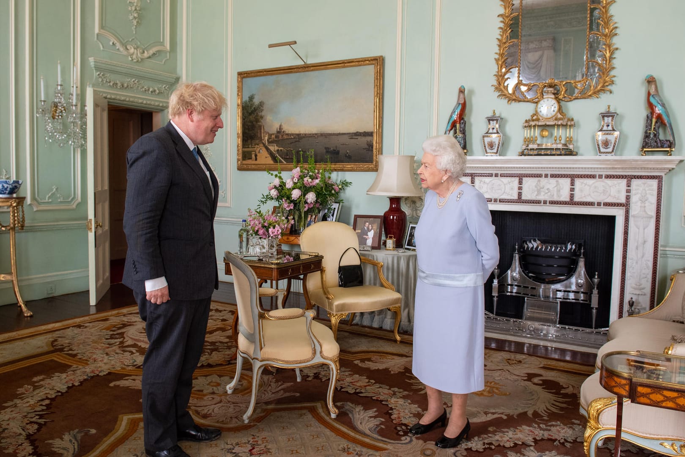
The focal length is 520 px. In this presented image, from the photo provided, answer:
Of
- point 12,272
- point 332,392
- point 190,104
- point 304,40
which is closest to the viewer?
point 190,104

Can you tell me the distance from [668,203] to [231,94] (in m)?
5.21

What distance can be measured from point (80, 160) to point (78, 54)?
1218mm

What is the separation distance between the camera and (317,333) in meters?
3.09

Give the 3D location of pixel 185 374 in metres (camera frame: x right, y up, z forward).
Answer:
(-0.77, -0.71, 2.53)

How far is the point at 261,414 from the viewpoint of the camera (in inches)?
118

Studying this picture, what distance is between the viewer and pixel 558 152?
4.76m

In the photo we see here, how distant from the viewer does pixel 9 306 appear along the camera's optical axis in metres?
5.49

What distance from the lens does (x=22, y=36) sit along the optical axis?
18.1ft

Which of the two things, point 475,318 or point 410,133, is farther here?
point 410,133

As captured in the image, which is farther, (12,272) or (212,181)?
(12,272)

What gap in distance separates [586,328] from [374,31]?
3.82 metres

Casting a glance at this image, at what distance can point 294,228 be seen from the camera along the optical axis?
5.87m

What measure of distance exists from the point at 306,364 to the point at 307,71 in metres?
4.30

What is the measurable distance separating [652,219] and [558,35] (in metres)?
1.91

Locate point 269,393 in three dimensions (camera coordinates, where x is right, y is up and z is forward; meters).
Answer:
(-0.47, -1.06, 3.31)

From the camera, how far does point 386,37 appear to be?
5770 millimetres

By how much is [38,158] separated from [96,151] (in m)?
0.71

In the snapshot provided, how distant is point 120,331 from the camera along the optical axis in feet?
15.1

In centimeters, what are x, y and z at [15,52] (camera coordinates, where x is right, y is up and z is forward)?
(-346, 186, 546)

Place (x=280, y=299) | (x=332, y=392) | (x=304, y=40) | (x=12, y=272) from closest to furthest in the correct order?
(x=332, y=392) < (x=280, y=299) < (x=12, y=272) < (x=304, y=40)

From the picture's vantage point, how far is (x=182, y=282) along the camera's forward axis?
2322 millimetres

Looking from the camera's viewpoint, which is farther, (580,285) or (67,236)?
(67,236)
